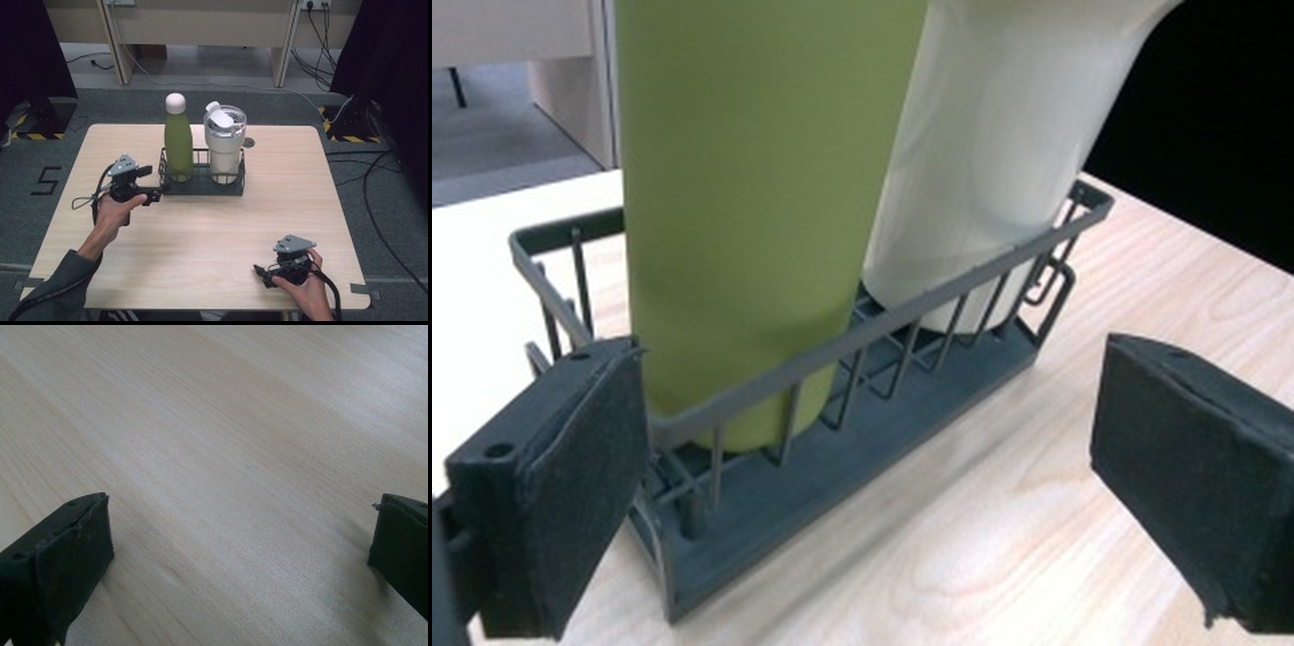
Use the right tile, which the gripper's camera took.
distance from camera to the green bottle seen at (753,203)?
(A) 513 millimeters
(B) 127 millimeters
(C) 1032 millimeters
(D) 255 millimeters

(B)

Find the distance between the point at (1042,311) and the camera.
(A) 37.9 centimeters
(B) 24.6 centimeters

(A)

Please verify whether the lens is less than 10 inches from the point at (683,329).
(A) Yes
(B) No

(A)

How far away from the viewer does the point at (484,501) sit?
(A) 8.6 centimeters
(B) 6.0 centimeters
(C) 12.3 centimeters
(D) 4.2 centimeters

(B)

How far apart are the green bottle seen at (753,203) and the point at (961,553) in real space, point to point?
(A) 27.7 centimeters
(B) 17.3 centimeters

(B)

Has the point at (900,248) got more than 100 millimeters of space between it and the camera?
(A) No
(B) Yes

(B)

